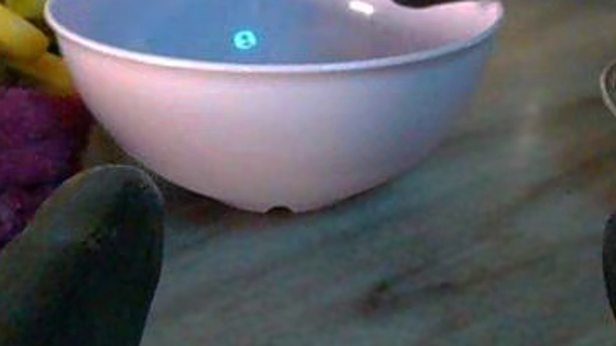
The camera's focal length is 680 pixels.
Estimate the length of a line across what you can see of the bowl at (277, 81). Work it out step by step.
Actual size ≈ 11.1 cm
Edge pixels: (75, 81), (476, 81)
Apparent size = 476 - 75 = 401 px
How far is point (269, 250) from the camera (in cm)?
20.5
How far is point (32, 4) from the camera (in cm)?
30.2
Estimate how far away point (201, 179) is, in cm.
19.1
